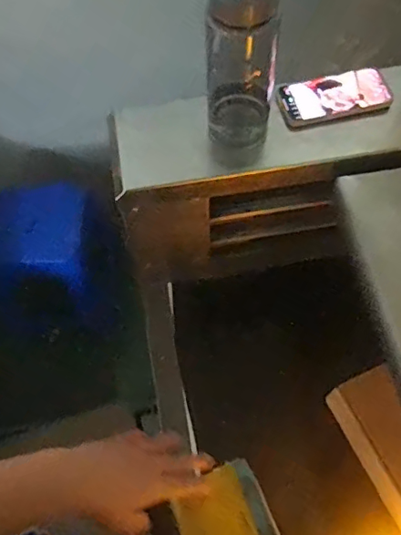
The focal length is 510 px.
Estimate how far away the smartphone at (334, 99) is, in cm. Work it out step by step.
Opposite edges: (279, 109), (389, 87)
True size across the view ≈ 17.2 cm
Apparent size = sqrt((389 - 279)^2 + (109 - 87)^2) = 112 px
Distance from the camera = focal length * true size / apparent size = 510 * 17.2 / 112 = 78.3 cm
